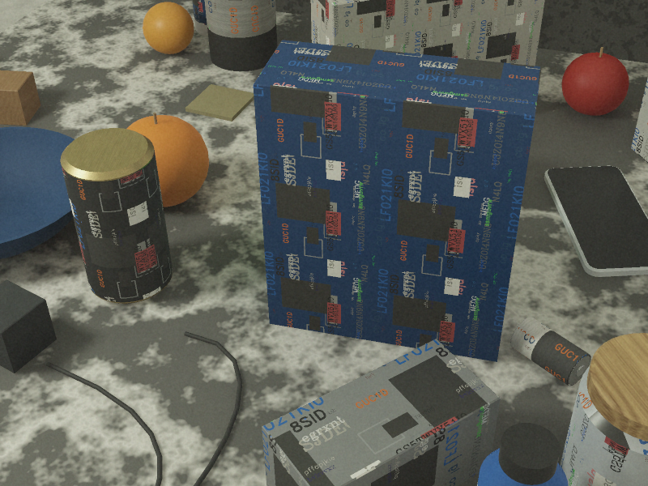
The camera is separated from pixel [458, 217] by 23 inches.
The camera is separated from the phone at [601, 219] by 30 inches.
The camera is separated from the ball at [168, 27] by 39 inches.
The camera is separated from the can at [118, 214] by 25 inches.
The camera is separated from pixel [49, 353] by 26 inches.
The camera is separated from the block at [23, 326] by 25 inches.
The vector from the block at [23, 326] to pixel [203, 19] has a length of 21 inches.
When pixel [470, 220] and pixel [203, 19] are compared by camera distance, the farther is pixel [203, 19].
